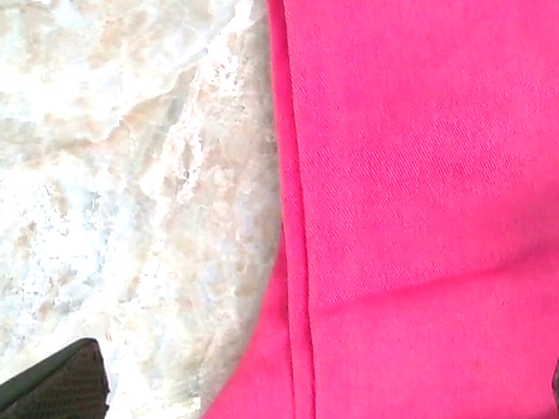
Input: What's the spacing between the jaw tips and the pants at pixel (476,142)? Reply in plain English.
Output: 17.3 centimetres, roughly.
